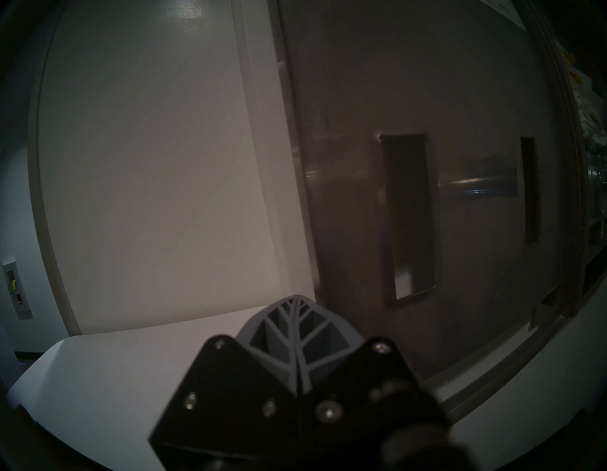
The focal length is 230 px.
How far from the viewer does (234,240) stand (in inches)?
16.49

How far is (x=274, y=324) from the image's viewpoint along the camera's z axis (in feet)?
0.32

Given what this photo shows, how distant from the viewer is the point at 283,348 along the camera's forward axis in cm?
8.7

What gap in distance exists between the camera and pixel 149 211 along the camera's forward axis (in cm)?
38.5

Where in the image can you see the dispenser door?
(476, 97)

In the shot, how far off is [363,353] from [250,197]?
377 mm

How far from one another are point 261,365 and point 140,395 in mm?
285

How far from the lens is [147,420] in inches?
7.62

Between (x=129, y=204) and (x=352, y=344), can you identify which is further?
(x=129, y=204)

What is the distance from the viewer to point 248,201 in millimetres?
415

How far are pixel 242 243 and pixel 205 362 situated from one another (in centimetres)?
36.3

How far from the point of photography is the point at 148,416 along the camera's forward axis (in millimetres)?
198

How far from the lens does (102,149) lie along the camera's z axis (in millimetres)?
351

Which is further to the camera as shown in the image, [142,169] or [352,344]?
[142,169]

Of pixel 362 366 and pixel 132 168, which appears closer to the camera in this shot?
pixel 362 366

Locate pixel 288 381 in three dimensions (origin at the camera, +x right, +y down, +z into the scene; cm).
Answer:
(-0.4, 4.4, 6.6)

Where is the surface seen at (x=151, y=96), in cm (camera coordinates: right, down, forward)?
(-26.9, -24.9, 35.9)

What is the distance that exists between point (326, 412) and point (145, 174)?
0.46 metres
